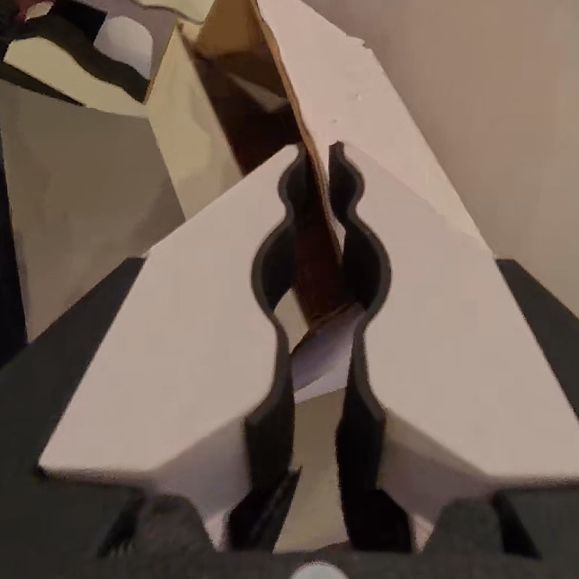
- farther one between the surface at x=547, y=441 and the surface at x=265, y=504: the surface at x=265, y=504
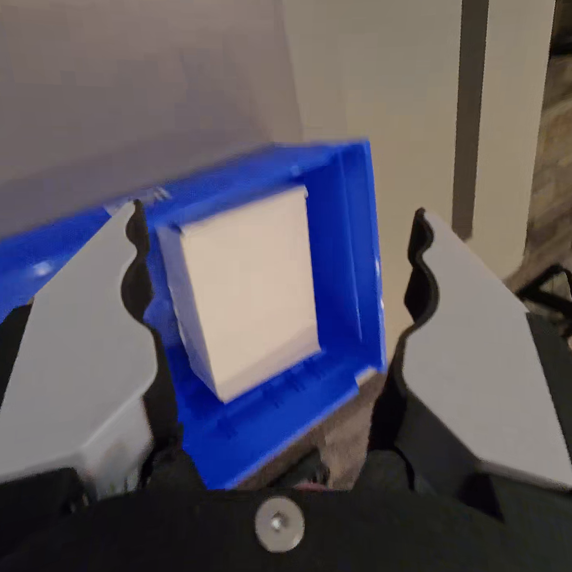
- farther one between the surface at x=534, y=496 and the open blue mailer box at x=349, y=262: the open blue mailer box at x=349, y=262
